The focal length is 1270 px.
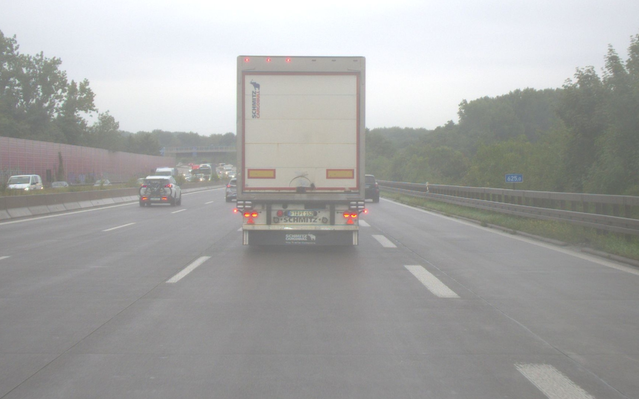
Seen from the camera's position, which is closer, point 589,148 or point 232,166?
point 232,166

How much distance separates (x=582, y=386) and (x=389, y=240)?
2123 centimetres

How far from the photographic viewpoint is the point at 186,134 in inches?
959

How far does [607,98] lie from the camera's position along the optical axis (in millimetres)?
49654

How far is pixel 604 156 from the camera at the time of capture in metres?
49.5

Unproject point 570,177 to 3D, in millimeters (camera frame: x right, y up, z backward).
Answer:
(10208, 895, -51812)

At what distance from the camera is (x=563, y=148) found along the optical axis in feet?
178

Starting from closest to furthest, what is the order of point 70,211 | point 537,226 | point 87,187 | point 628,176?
1. point 537,226
2. point 628,176
3. point 70,211
4. point 87,187

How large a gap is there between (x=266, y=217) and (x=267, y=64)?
2.94m

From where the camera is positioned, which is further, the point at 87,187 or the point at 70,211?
the point at 87,187

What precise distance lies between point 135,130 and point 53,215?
23298mm

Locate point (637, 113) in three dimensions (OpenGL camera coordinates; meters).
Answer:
(10.72, 2.88, -43.02)

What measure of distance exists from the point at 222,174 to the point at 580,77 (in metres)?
29.6

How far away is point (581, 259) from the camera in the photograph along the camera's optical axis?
78.5 feet

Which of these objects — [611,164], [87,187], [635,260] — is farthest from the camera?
[87,187]

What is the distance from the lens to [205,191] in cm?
2464

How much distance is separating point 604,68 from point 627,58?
861 centimetres

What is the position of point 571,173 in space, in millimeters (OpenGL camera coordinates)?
(10394, 1057, -52539)

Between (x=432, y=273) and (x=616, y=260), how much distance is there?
17.1ft

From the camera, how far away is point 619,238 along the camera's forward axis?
2578 cm

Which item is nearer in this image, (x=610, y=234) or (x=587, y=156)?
(x=610, y=234)

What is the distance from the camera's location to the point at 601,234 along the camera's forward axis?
29.3 m

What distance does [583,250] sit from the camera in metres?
26.5
